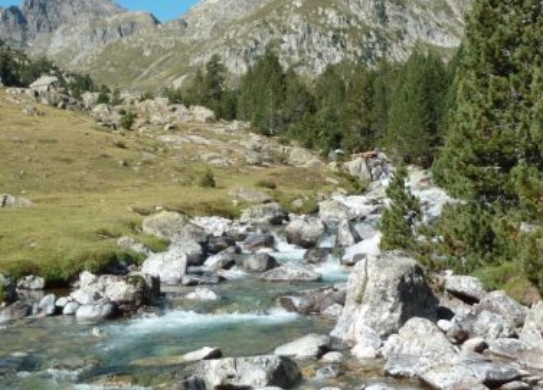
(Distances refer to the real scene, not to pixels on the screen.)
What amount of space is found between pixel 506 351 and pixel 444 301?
746cm

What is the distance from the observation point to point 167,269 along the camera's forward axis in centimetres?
4461

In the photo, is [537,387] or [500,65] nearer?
[537,387]

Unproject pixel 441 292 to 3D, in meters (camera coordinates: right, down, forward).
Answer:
(7.94, 4.59, 35.60)

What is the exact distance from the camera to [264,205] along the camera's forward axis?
78104mm

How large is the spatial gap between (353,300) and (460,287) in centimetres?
590

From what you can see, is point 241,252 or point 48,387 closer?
point 48,387

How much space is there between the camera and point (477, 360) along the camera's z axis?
25.0 meters

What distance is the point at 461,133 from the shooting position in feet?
127

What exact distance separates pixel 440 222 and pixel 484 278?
238 inches

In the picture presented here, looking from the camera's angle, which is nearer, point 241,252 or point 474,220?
point 474,220

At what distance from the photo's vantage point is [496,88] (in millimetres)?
36441

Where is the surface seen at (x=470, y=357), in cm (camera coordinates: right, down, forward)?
(653, 541, 2542)

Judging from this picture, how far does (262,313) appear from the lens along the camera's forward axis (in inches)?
1411

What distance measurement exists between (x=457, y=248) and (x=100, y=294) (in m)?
18.9

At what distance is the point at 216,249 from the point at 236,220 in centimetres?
1730

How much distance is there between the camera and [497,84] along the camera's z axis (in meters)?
36.3

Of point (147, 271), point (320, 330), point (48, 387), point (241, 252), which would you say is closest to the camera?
point (48, 387)

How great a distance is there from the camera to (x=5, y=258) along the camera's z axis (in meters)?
42.5

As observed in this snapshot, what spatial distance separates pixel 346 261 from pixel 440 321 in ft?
70.3

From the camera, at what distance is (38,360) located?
26.6 meters

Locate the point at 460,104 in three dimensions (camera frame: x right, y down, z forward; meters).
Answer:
(10.09, -5.04, 39.54)

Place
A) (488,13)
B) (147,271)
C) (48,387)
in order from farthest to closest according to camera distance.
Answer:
(147,271)
(488,13)
(48,387)
